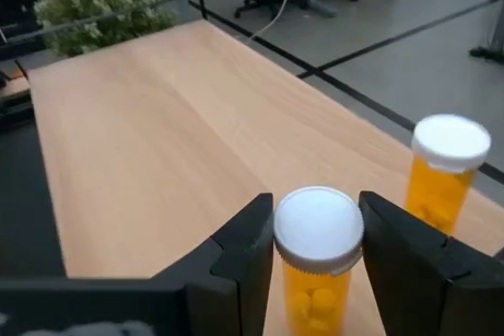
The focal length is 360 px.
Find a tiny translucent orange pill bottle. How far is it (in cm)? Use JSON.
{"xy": [318, 220], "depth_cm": 9.9}
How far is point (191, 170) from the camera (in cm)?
21.8
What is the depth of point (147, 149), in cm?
23.8
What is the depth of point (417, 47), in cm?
241.0
